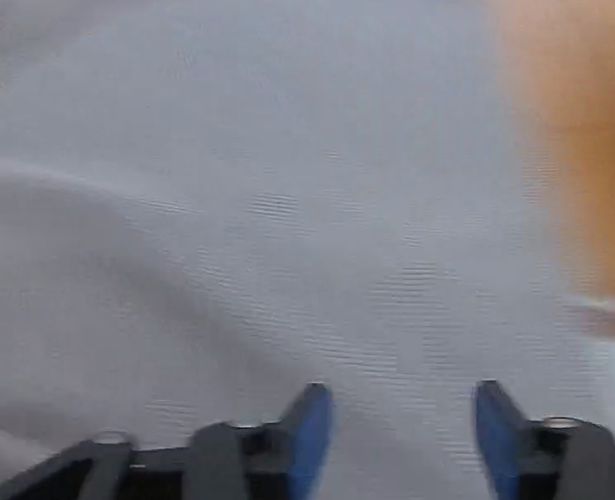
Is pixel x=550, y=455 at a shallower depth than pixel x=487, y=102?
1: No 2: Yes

2: Yes

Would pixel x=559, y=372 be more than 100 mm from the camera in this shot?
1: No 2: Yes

2: Yes

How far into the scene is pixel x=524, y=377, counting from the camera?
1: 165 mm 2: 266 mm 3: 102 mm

2: 266 mm

